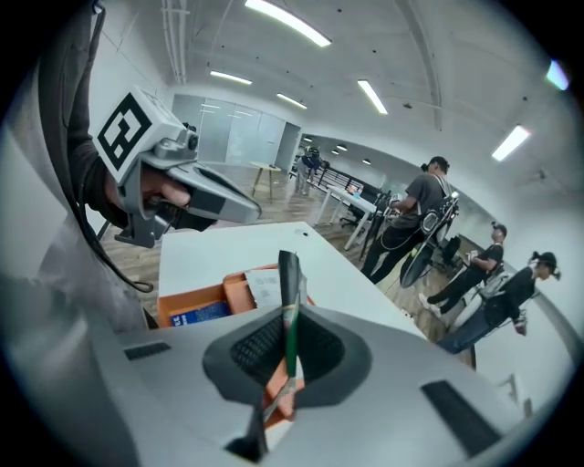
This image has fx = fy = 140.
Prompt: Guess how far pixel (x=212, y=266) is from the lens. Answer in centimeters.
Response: 32.2 centimeters

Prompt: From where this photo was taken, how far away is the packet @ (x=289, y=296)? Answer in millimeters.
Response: 107 millimeters

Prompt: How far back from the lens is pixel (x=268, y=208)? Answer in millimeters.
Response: 2525 millimeters

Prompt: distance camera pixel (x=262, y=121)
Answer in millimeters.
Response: 4141 millimeters

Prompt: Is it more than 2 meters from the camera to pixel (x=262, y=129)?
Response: yep

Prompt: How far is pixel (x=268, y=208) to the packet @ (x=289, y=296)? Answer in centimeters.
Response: 253.1 centimeters

